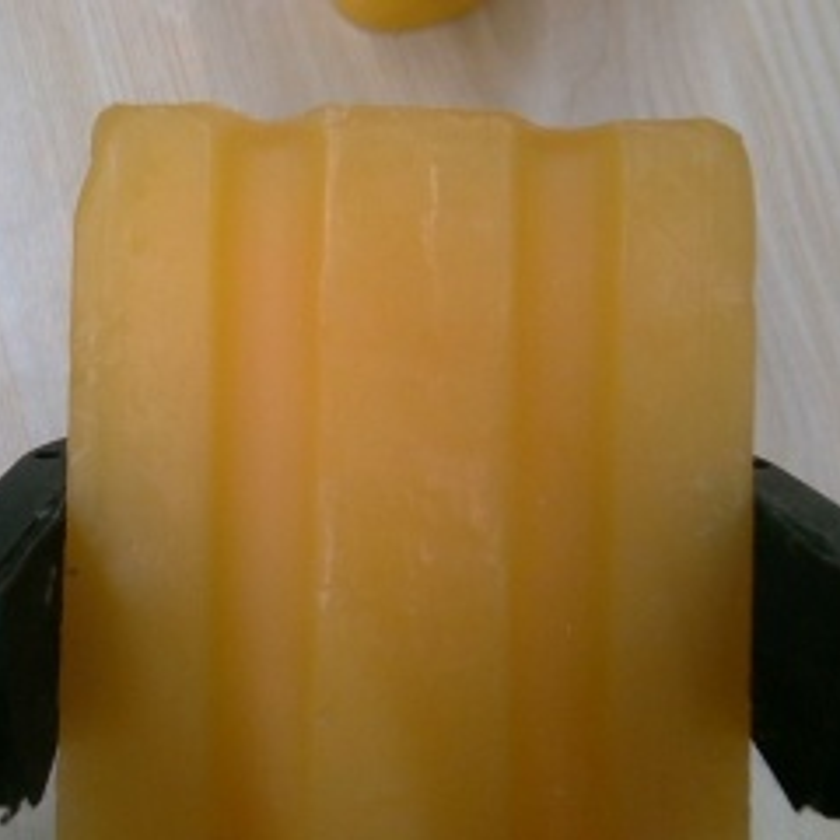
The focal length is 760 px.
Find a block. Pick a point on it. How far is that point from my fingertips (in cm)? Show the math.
Where the fingertips would meet: pixel (370, 463), depth ≈ 11.2 cm
Block: pixel (411, 474), depth ≈ 7.2 cm
Ahead = object depth - fingertip depth = 7.2 - 11.2 = -4.0 cm
Right of the fingertips ≈ 0.1 cm
Down from the fingertips ≈ -0.1 cm
Distance = √(ahead² + right² + down²) = √((-4.0)² + 0.1² + (-0.1)²) = 4.0 cm
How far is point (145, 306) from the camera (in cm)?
7.3
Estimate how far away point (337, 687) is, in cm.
7.1
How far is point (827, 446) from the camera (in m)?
0.173
